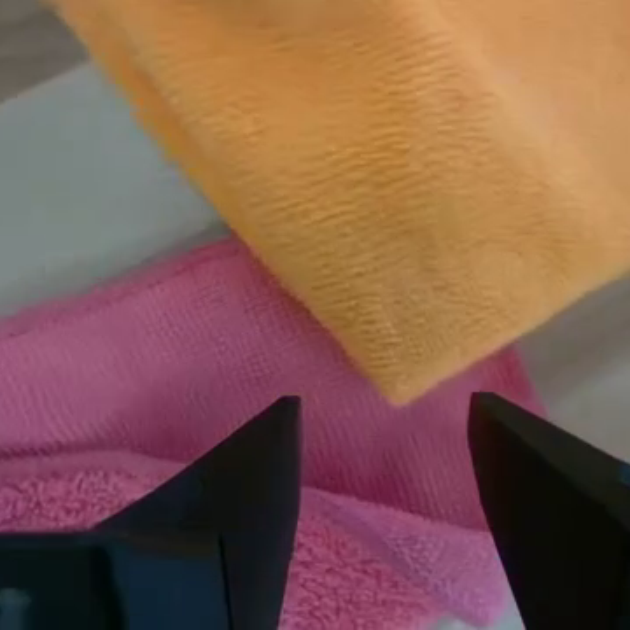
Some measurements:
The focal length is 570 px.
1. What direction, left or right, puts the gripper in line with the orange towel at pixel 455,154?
Right
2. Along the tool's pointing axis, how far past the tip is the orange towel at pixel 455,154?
Approximately 0.032 m
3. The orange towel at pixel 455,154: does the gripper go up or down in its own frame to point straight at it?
Up
